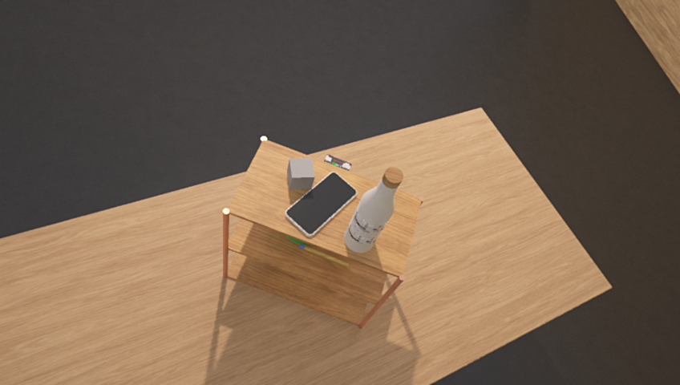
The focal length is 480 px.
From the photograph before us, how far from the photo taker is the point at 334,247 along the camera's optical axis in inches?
36.33

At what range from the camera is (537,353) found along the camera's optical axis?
2.119 m

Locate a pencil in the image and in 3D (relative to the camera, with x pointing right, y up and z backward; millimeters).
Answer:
(325,255), at (-33, -141, -1083)

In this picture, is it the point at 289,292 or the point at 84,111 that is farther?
the point at 84,111

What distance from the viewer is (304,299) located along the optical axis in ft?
3.934

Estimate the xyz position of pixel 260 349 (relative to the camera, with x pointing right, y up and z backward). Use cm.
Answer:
(-18.6, -36.5, -112.4)

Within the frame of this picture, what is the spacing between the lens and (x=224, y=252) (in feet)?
3.485

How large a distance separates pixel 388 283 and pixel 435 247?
18.8 cm

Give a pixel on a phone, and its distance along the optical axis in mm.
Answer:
[321,204], 957 mm

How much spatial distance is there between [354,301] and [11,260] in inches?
31.86

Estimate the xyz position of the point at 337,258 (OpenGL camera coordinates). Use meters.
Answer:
(-0.005, -0.150, -1.094)

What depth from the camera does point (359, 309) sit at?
1.216 metres

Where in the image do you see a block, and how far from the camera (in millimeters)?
(301, 173), 939 millimeters

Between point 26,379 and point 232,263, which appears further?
point 232,263

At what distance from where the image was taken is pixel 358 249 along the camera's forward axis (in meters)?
0.917

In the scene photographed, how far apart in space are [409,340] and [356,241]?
44.4 cm

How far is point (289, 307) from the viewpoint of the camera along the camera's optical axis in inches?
46.80

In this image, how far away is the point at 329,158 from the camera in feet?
3.897

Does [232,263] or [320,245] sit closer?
[320,245]

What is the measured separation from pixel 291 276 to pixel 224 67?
5.604 feet

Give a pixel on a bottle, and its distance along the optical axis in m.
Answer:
[373, 212], 0.806 m
